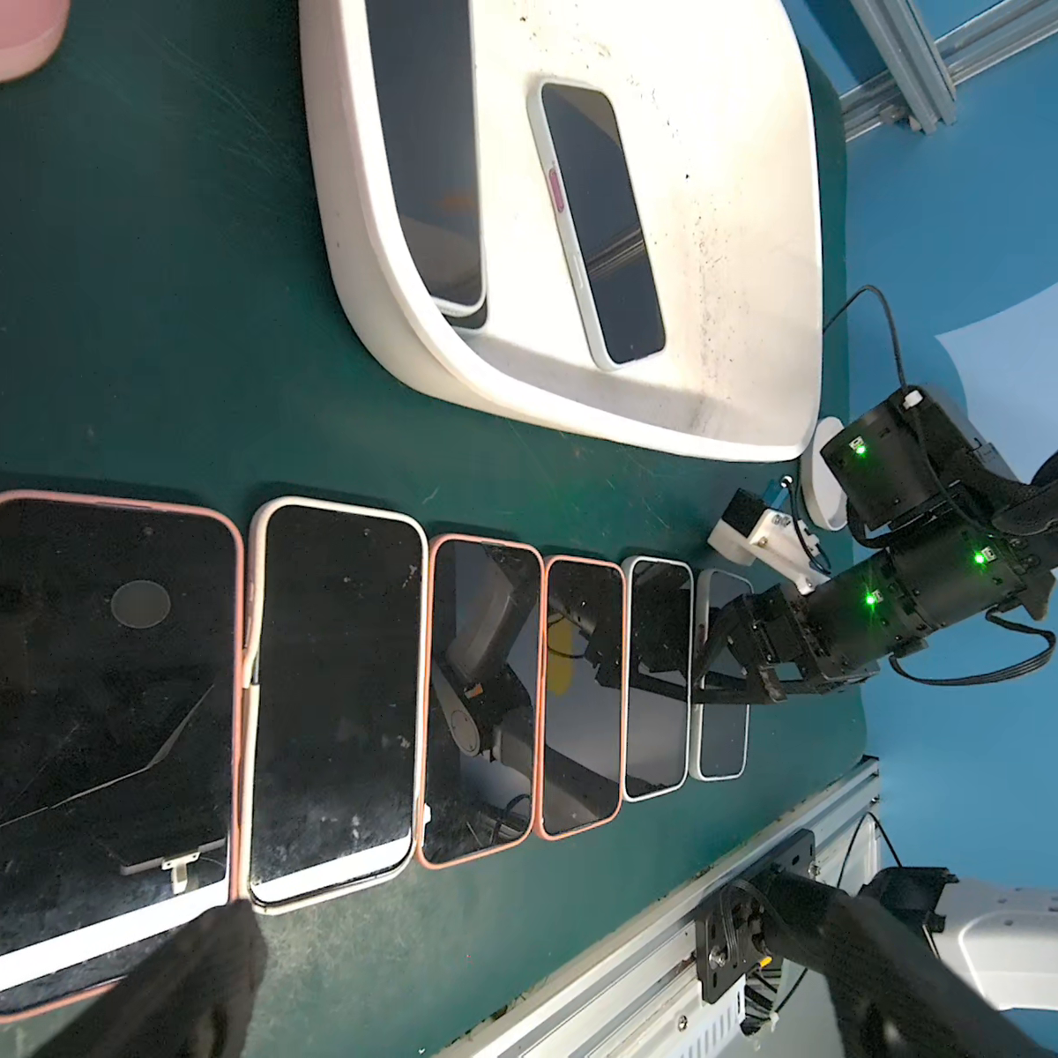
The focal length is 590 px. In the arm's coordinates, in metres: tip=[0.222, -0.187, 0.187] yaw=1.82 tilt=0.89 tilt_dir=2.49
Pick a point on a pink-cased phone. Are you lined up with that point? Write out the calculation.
Pink-cased phone: pixel (194, 512)
Going straight down, the gripper lands at: (222, 724)
Gap right in the picture ~ -0.010 m
Gap up in the picture ~ 0.072 m
Picture right, in the arm's axes = (cos(yaw), sin(yaw)) = (cos(1.82), sin(1.82)) = (-0.247, 0.969)
Picture up, in the arm's axes = (-sin(yaw), cos(yaw)) = (-0.969, -0.247)
Move = gap right * picture right + gap up * picture up = -0.010 * (-0.247, 0.969) + 0.072 * (-0.969, -0.247) = (-0.067, -0.027) m
Target = tip + move = (0.222, -0.187) + (-0.067, -0.027) = (0.155, -0.214) m
Distance to move = sqrt((-0.067)**2 + (-0.027)**2) = 0.072 m
Lined up (within 0.02 m)? 0.072 >= 0.02, so no
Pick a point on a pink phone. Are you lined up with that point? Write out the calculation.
Pink phone: pixel (582, 689)
Going straight down, the gripper lands at: (222, 724)
Gap right in the picture ~ 0.195 m
Gap up in the picture ~ -0.011 m (as if seen from straight overhead; perspective puts the point's pixel above the landing spot)
Picture right, in the arm's axes = (cos(yaw), sin(yaw)) = (cos(1.82), sin(1.82)) = (-0.247, 0.969)
Picture up, in the arm's axes = (-sin(yaw), cos(yaw)) = (-0.969, -0.247)
Move = gap right * picture right + gap up * picture up = 0.195 * (-0.247, 0.969) + (-0.011) * (-0.969, -0.247) = (-0.038, 0.192) m
Target = tip + move = (0.222, -0.187) + (-0.038, 0.192) = (0.184, 0.005) m
Distance to move = sqrt((-0.038)**2 + 0.192**2) = 0.196 m
Lined up (within 0.02 m)? 0.196 >= 0.02, so no
